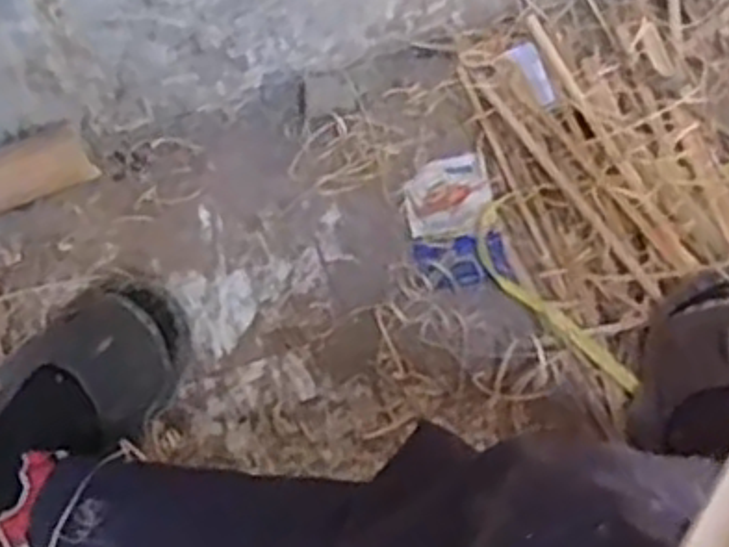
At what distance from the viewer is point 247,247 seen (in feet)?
3.639

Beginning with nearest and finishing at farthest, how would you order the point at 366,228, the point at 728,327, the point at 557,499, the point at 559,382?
the point at 557,499 → the point at 728,327 → the point at 559,382 → the point at 366,228

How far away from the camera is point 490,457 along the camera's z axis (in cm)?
51.7

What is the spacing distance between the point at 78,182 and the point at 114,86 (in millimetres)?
110

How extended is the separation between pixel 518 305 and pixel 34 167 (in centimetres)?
52.6

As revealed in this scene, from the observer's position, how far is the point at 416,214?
1129mm

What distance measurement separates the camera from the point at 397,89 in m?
1.192

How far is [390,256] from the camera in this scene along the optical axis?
108.7 centimetres

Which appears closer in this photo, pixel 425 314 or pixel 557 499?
pixel 557 499

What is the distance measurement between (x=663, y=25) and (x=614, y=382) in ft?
1.530

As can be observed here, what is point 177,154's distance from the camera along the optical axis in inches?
45.64

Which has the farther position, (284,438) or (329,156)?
(329,156)

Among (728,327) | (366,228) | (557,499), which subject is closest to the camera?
(557,499)

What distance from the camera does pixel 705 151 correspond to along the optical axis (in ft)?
3.702

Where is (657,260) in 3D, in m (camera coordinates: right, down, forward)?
(0.292, -0.013, 1.053)

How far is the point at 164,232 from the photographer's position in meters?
1.110

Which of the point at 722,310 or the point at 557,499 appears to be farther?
the point at 722,310

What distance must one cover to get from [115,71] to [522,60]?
44.9 centimetres

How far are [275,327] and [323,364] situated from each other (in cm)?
6.6

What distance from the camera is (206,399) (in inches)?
40.24

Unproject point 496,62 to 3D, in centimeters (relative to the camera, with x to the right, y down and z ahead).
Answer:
(14.9, -23.9, 119.2)

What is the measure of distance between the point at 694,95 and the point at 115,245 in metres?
0.651

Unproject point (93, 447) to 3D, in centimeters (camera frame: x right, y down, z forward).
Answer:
(-23.9, 15.4, 92.4)
